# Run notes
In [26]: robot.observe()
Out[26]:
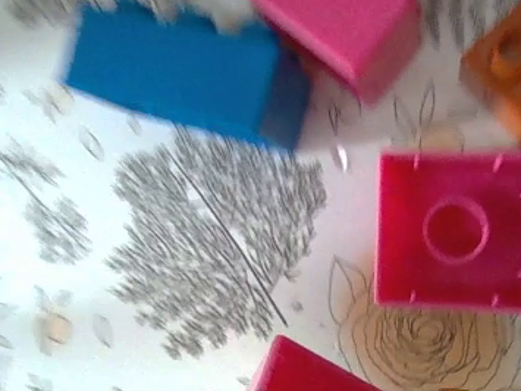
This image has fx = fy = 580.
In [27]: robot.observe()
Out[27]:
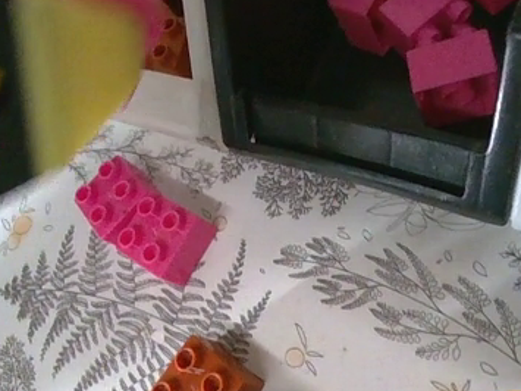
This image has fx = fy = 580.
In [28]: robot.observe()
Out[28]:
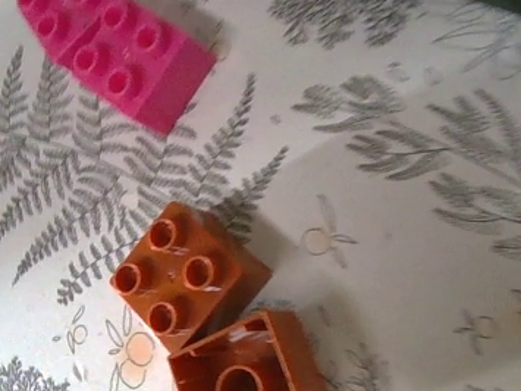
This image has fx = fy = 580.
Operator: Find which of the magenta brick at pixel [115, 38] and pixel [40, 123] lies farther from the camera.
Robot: pixel [40, 123]
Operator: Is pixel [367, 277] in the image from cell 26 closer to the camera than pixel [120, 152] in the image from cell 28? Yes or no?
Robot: yes
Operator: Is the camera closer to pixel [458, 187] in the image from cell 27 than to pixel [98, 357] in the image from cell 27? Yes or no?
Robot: yes
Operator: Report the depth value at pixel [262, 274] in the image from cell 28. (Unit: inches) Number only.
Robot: 6.5
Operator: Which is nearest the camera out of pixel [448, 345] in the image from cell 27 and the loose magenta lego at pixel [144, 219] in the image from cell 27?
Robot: pixel [448, 345] in the image from cell 27
